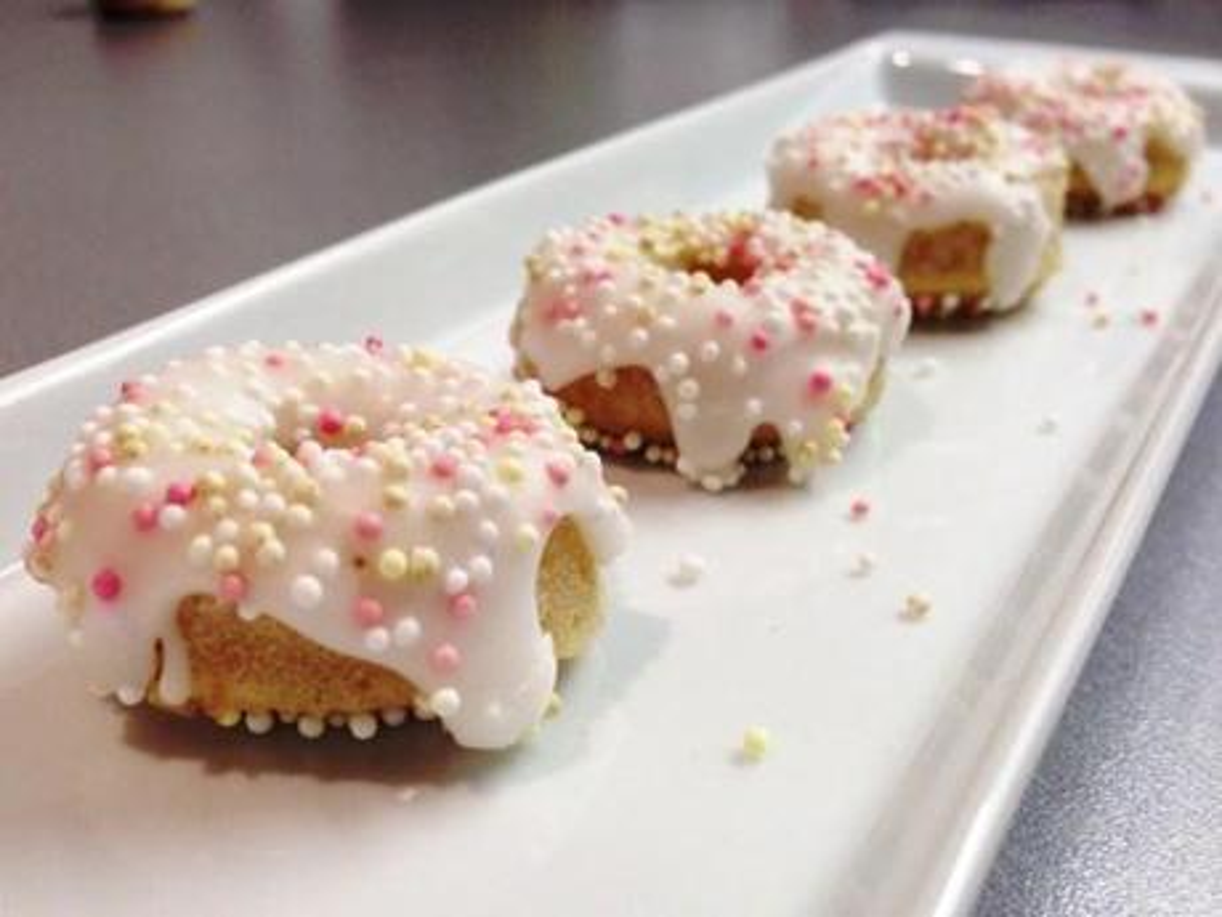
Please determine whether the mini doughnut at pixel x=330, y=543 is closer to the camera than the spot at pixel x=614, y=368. Yes.
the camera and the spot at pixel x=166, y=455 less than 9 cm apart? No.
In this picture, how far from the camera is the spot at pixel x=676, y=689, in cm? 21.5
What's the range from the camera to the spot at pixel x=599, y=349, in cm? 25.4
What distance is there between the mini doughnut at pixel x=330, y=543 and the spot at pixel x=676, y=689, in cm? 3.6
